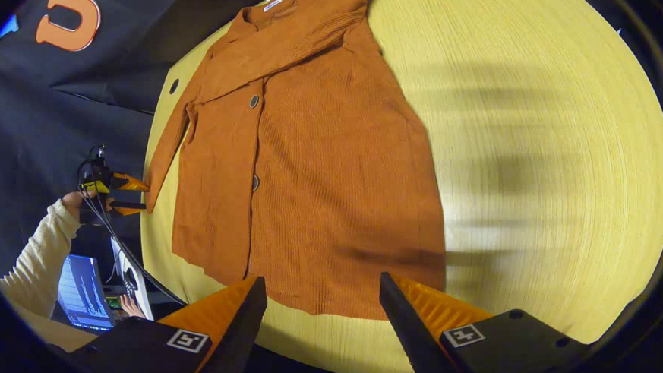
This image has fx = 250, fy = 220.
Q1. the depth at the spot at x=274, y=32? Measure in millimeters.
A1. That's 316 mm.

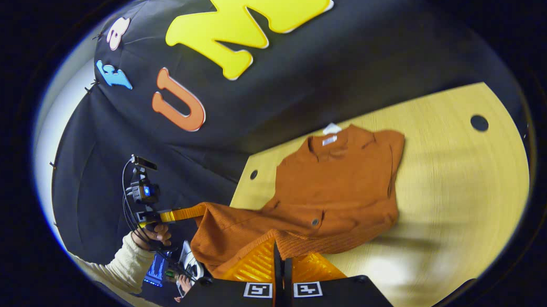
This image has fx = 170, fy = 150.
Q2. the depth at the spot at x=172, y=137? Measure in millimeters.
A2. That's 721 mm.

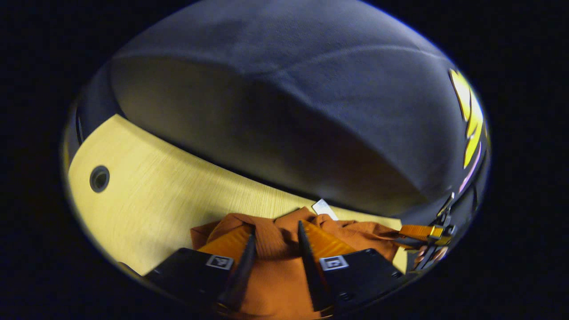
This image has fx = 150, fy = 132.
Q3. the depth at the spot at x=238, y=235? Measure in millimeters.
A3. That's 105 mm.

